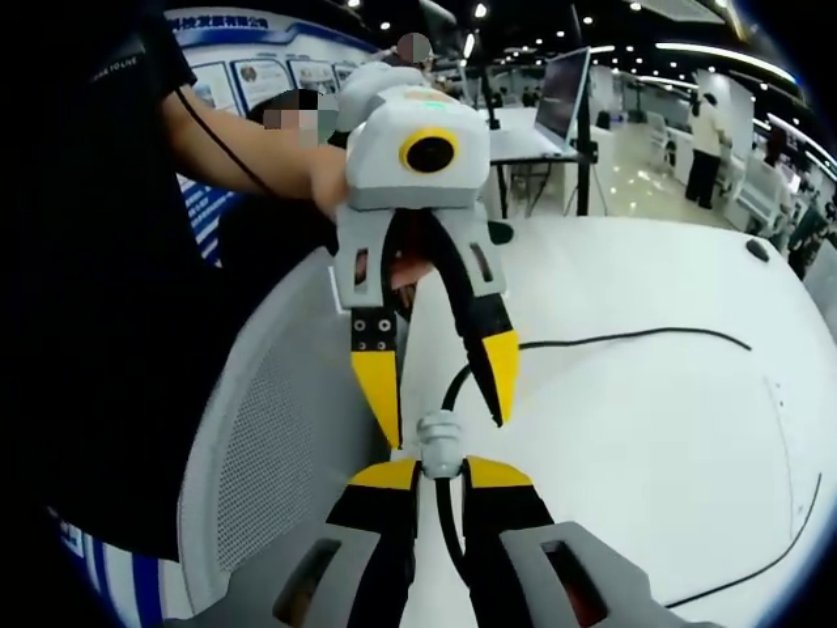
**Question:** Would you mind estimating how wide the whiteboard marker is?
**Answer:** I don't see any whiteboard marker in this image.

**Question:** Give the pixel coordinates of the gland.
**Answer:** (x=440, y=441)

